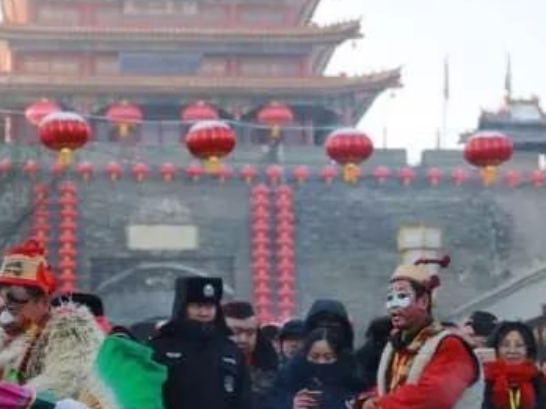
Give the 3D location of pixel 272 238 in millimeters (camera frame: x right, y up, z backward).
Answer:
(-20, -818, -30997)

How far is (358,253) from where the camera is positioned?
102ft

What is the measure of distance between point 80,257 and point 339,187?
651cm

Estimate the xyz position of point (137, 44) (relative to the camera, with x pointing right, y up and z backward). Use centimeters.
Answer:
(-355, 418, -3424)

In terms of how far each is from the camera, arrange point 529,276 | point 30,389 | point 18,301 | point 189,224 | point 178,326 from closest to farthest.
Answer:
point 30,389 < point 18,301 < point 178,326 < point 529,276 < point 189,224

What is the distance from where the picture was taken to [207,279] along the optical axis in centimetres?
576

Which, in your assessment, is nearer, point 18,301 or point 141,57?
point 18,301

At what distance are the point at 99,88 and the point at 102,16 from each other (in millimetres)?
3011

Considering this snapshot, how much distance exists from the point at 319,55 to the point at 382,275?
780cm

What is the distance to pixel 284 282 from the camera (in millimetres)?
30543

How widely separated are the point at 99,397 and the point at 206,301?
1.54 m

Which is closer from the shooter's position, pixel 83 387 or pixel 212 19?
pixel 83 387

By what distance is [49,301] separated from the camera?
15.3 feet

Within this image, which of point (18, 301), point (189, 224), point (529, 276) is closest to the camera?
point (18, 301)

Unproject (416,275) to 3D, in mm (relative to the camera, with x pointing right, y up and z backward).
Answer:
(573, -283, -5252)

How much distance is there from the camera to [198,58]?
114ft

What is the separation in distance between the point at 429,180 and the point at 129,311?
314 inches

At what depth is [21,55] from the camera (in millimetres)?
34523

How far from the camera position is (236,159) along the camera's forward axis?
31569 mm

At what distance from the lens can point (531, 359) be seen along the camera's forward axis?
6.60 m

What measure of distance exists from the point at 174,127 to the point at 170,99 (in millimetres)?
771

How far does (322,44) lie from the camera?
3483 cm

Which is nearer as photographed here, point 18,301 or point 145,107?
point 18,301
